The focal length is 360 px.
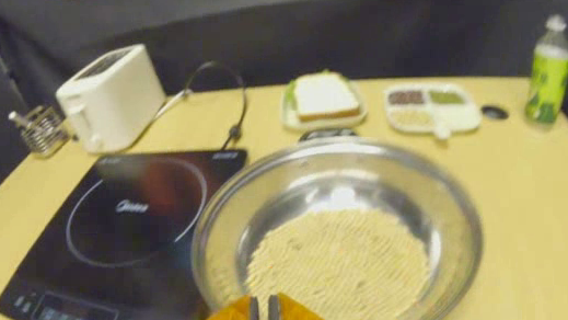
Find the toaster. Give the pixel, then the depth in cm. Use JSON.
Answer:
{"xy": [111, 98], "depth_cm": 57.8}

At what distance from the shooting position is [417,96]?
60.5 cm

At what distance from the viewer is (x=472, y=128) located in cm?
50.7

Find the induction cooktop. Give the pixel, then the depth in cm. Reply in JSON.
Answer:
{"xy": [124, 237], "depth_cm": 38.4}

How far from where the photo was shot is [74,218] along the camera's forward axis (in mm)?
422

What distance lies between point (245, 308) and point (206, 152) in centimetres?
39.5

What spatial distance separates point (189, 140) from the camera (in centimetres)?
64.3

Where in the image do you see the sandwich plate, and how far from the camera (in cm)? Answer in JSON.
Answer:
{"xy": [324, 101], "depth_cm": 61.0}

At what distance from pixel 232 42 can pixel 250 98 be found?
180mm

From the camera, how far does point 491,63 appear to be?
754 millimetres

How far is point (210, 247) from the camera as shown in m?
0.349

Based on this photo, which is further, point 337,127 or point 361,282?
point 337,127

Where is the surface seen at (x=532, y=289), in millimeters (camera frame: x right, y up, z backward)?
(262, -150, -275)

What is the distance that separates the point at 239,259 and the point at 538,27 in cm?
90.0

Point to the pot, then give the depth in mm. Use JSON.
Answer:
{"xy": [338, 241], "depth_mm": 384}

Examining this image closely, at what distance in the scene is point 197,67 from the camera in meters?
0.843

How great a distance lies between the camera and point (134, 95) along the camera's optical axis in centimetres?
65.4

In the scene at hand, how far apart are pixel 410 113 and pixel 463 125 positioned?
0.312 feet

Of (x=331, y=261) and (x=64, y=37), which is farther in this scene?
(x=64, y=37)

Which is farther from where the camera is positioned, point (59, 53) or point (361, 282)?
point (59, 53)

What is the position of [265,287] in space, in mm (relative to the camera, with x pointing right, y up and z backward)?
(-17, -148, -341)
